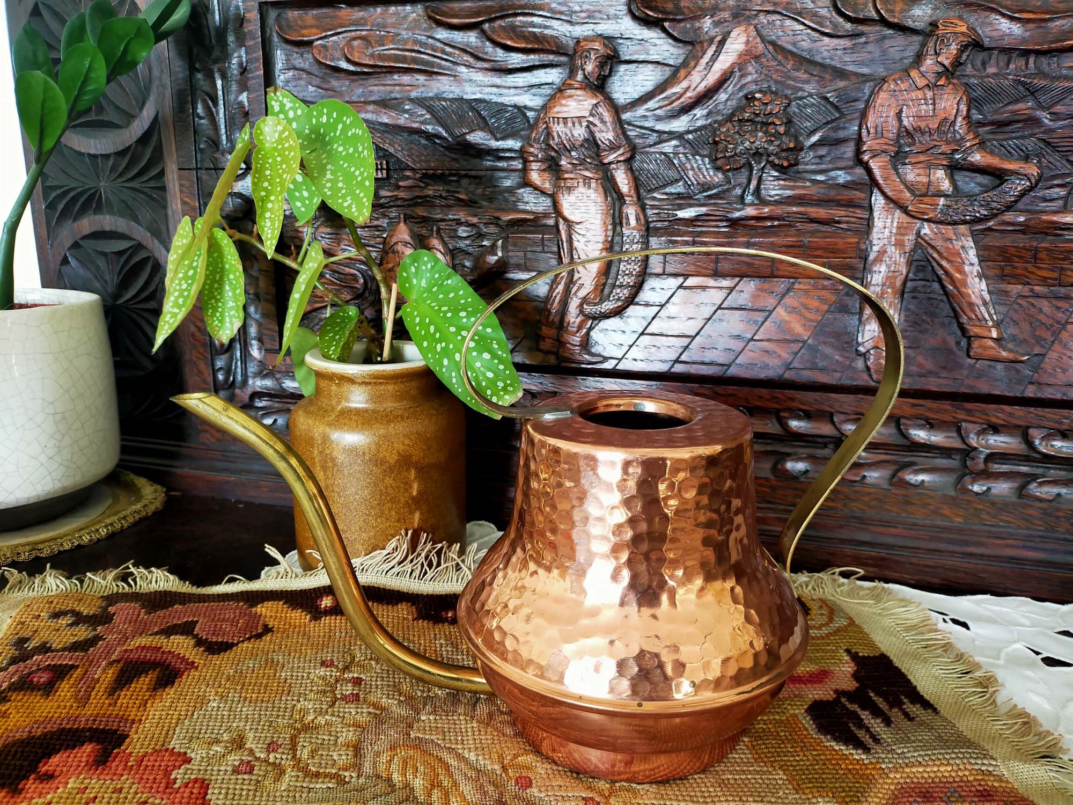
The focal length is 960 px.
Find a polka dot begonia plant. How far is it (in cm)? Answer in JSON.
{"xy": [342, 187], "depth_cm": 49.4}
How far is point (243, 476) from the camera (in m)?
0.664
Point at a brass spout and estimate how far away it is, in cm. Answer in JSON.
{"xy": [330, 544], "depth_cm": 39.6}
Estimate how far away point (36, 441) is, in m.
0.564
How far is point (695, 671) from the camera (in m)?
0.346
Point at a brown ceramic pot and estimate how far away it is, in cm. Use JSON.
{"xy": [382, 451], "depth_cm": 51.3}
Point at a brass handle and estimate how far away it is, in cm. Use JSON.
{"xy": [841, 452], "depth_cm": 39.4}
